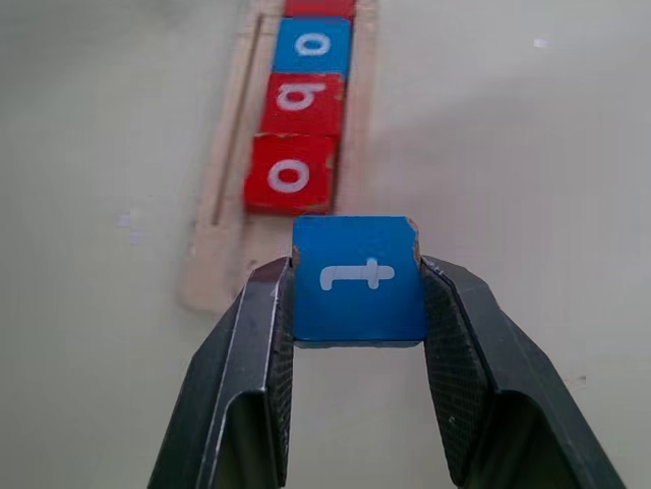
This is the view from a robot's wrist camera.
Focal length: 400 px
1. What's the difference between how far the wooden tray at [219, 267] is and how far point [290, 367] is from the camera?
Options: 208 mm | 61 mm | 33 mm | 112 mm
61 mm
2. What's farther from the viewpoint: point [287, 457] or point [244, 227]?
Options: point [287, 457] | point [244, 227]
point [244, 227]
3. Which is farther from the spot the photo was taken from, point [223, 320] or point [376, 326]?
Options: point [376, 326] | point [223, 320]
point [376, 326]
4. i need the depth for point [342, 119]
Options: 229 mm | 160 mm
160 mm
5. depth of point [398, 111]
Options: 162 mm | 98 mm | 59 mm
162 mm
